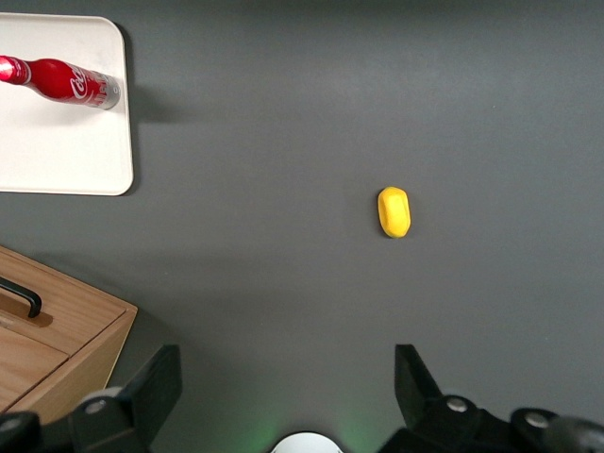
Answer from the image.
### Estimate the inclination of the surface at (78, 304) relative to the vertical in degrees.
1

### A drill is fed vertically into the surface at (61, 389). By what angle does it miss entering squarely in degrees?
90

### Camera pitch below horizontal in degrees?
77

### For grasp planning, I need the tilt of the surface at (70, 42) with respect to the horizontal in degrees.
1

